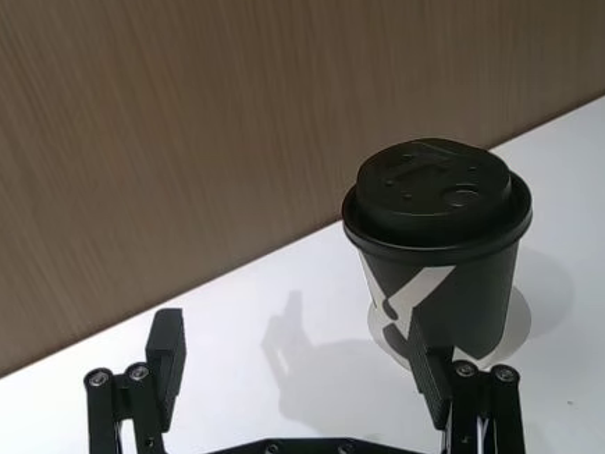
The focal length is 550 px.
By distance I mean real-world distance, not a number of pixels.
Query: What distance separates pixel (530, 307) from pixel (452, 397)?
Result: 199 mm
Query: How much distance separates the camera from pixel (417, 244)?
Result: 241 mm
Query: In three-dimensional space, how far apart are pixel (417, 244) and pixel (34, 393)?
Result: 258 mm
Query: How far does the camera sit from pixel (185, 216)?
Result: 383 mm
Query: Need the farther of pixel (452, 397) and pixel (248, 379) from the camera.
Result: Pixel (248, 379)
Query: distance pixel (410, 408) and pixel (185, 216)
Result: 197 mm
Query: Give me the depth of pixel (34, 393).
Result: 337 mm
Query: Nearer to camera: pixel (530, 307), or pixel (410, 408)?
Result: Pixel (410, 408)
